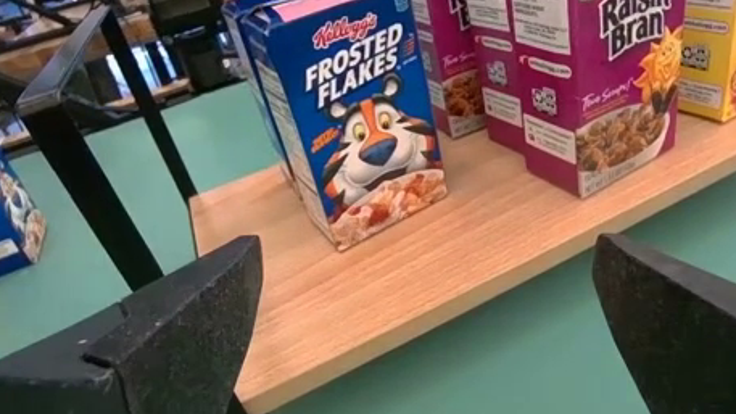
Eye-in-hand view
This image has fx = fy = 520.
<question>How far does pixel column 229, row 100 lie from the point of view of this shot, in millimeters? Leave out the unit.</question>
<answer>605</answer>
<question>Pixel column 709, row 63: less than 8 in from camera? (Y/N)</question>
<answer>N</answer>
